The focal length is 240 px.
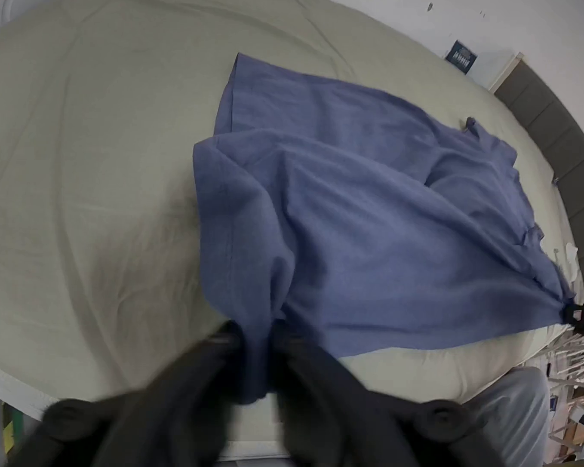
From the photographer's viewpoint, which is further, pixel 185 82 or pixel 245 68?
pixel 245 68

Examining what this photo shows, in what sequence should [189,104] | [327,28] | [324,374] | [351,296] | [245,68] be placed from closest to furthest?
[324,374] → [351,296] → [189,104] → [245,68] → [327,28]

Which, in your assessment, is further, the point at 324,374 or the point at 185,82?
the point at 185,82

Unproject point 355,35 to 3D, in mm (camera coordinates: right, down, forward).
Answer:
(161, -440, 423)

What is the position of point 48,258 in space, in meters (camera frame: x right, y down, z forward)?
(-0.150, 0.020, 0.101)

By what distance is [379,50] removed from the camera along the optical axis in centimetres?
42.0

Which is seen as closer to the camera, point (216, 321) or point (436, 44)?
point (216, 321)

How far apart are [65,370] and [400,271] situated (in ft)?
0.758

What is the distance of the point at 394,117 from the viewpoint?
0.260 metres

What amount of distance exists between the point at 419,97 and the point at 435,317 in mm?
369

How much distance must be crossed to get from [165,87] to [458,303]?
1.078ft

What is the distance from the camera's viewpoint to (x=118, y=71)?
17.4cm

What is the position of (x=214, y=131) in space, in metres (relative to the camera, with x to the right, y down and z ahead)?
(-0.062, -0.083, 0.180)

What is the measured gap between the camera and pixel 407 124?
0.860 feet

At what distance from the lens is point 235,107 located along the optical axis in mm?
197

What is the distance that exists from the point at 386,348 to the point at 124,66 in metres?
0.359

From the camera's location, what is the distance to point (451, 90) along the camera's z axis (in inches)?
19.28

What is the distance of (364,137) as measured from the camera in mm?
228

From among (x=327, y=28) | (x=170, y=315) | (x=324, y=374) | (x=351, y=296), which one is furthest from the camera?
(x=327, y=28)

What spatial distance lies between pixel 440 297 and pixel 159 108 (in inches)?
11.24

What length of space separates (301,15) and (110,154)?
1.656ft

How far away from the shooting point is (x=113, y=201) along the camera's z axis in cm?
13.1

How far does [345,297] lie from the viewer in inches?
5.95
